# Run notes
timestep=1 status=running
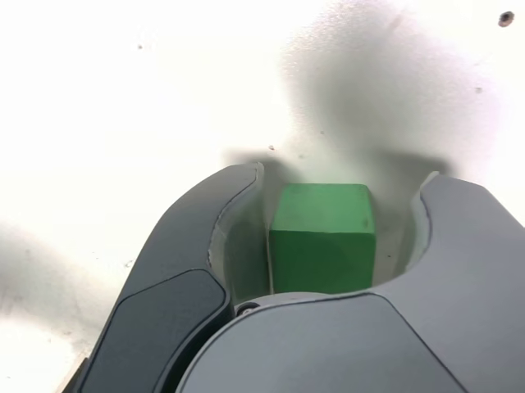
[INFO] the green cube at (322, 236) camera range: 120 mm.
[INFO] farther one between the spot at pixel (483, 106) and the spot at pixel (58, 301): The spot at pixel (58, 301).
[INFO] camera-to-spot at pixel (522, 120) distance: 124 mm.
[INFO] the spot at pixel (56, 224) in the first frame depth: 202 mm.
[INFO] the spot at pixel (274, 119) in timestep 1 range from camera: 143 mm.
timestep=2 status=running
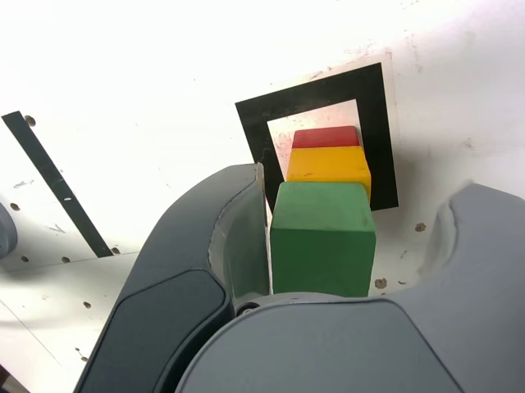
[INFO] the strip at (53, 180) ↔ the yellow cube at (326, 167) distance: 246 mm.
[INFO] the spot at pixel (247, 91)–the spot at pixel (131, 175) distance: 122 mm.
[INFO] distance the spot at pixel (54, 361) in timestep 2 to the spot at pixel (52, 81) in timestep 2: 400 mm.
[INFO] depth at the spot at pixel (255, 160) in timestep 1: 154 mm.
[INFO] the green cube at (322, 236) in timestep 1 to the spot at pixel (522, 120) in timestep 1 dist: 92 mm.
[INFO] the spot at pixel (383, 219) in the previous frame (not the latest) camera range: 157 mm.
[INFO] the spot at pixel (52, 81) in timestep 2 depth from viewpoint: 235 mm.
